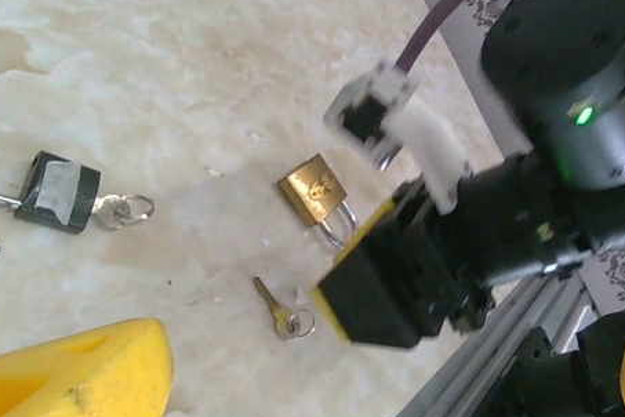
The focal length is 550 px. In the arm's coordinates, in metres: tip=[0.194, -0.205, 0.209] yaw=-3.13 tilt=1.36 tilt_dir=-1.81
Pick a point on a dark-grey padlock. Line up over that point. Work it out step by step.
Dark-grey padlock: at (55, 192)
Going straight down, the gripper lands: below the image
Error right in the image ≈ -0.028 m
Error up in the image ≈ 0.117 m
Image right, in the arm's axes = (cos(yaw), sin(yaw)) = (cos(-3.13), sin(-3.13)) = (-1.000, -0.012)
Image up, in the arm's axes = (-sin(yaw), cos(yaw)) = (0.012, -1.000)
Move = error right × image right + error up × image up = -0.028 × (-1.000, -0.012) + 0.117 × (0.012, -1.000) = (0.029, -0.117) m
Goal = tip + move = (0.194, -0.205) + (0.029, -0.117) = (0.223, -0.322) m
Length of the move = √(0.029² + (-0.117)²) = 0.121 m
Lined up already (within 0.02 m)? 0.121 ≥ 0.02, so no
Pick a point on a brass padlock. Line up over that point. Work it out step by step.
Brass padlock: at (312, 191)
Going straight down, the gripper lands: below the image
Error right in the image ≈ 0.113 m
Error up in the image ≈ 0.210 m
Image right, in the arm's axes = (cos(yaw), sin(yaw)) = (cos(-3.13), sin(-3.13)) = (-1.000, -0.012)
Image up, in the arm's axes = (-sin(yaw), cos(yaw)) = (0.012, -1.000)
Move = error right × image right + error up × image up = 0.113 × (-1.000, -0.012) + 0.210 × (0.012, -1.000) = (-0.110, -0.211) m
Goal = tip + move = (0.194, -0.205) + (-0.110, -0.211) = (0.084, -0.416) m
Length of the move = √((-0.110)² + (-0.211)²) = 0.238 m
Lined up already (within 0.02 m)? 0.238 ≥ 0.02, so no
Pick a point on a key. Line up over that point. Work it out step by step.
Key: at (280, 309)
Going straight down, the gripper lands: below the image
Error right in the image ≈ 0.115 m
Error up in the image ≈ 0.125 m
Image right, in the arm's axes = (cos(yaw), sin(yaw)) = (cos(-3.13), sin(-3.13)) = (-1.000, -0.012)
Image up, in the arm's axes = (-sin(yaw), cos(yaw)) = (0.012, -1.000)
Move = error right × image right + error up × image up = 0.115 × (-1.000, -0.012) + 0.125 × (0.012, -1.000) = (-0.114, -0.126) m
Goal = tip + move = (0.194, -0.205) + (-0.114, -0.126) = (0.080, -0.331) m
Length of the move = √((-0.114)² + (-0.126)²) = 0.170 m
Lined up already (within 0.02 m)? 0.170 ≥ 0.02, so no
